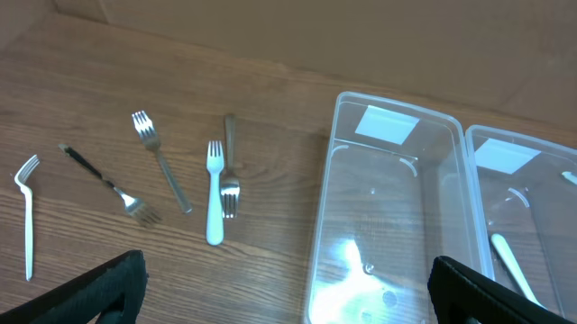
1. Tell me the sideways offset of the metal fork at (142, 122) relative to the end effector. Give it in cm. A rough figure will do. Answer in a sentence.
To be in line with the metal fork at (142, 122), the fingertips should slide 23 cm left.
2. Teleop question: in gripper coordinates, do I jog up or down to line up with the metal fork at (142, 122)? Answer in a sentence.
To aim directly at the metal fork at (142, 122), the end effector must shift, in its own frame, down.
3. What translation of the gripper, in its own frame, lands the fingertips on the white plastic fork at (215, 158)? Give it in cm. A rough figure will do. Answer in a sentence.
In the gripper's own frame, the offset from the fingertips to the white plastic fork at (215, 158) is 11 cm left, 12 cm down and 33 cm forward.
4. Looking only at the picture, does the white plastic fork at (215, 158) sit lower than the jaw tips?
No.
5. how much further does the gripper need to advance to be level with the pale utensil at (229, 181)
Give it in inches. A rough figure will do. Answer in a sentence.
Along the gripper's pointing direction, the pale utensil at (229, 181) lies ahead of the fingertips by 12 in.
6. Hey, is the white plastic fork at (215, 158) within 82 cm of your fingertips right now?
Yes.
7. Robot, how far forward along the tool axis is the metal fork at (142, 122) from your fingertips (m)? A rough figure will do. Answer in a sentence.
The along-axis distance from the fingertips to the metal fork at (142, 122) works out to 0.36 m.
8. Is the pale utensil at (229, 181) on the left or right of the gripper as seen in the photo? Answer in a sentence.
Compared with the jaws, the pale utensil at (229, 181) is off to the left.
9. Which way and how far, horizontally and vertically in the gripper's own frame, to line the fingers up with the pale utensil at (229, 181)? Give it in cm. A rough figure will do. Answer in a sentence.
The in-plane displacement from the gripper axis to the pale utensil at (229, 181) amounts to 9 cm left and 14 cm down.
